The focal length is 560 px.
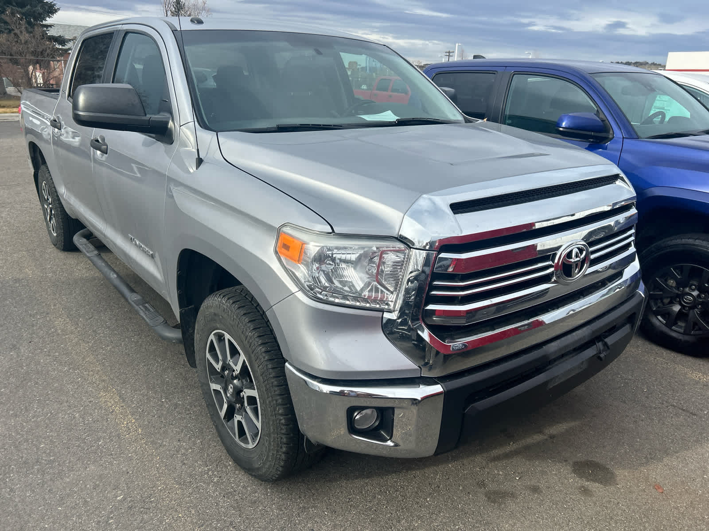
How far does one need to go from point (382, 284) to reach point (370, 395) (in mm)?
365

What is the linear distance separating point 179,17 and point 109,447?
2.28 meters

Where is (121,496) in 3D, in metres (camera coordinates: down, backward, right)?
(0.95, -2.32, -0.96)

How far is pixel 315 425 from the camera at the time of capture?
1935 mm

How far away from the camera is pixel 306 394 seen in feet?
6.20

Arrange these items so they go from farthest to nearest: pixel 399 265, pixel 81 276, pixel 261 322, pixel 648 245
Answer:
1. pixel 81 276
2. pixel 648 245
3. pixel 261 322
4. pixel 399 265

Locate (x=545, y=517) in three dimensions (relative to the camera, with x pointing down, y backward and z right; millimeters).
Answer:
(997, -2225, 756)

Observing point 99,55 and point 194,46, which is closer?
point 194,46

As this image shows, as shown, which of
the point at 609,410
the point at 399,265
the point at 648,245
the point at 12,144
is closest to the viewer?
the point at 399,265

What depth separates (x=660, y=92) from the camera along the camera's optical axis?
4.33 m

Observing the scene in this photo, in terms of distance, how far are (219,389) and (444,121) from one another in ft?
6.16

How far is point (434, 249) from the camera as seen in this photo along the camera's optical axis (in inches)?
68.7

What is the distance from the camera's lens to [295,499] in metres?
2.33

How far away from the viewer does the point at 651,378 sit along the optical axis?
10.9 feet

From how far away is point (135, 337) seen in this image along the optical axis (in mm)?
3678

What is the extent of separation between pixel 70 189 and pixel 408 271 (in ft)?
11.2

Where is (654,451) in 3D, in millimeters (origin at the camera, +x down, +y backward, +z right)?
(877, -2656, 1415)

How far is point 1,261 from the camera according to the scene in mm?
5043

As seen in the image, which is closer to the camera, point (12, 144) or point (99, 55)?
point (99, 55)

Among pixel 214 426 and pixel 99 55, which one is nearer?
pixel 214 426

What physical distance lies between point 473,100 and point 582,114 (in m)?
1.34

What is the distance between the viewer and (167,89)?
2766mm

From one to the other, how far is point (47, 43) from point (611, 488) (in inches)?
1245
